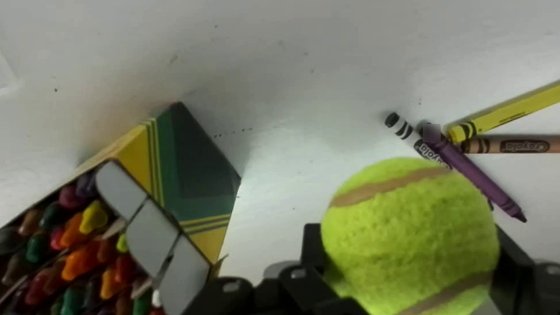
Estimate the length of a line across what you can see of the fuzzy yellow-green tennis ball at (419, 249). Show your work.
Real span ~ 6.4 cm
Edge pixels: (337, 188), (485, 298)
Apparent span = sqrt((485 - 337)**2 + (298 - 188)**2) = 184 px
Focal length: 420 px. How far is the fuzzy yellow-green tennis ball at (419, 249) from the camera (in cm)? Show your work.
Depth = focal length * real span / apparent span = 420 * 6.4 / 184 = 14.6 cm
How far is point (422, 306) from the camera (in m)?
0.140
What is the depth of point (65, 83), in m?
0.223
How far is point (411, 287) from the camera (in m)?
0.138
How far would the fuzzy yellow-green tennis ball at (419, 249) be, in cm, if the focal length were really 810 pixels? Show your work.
Depth = focal length * real span / apparent span = 810 * 6.4 / 184 = 28.2 cm
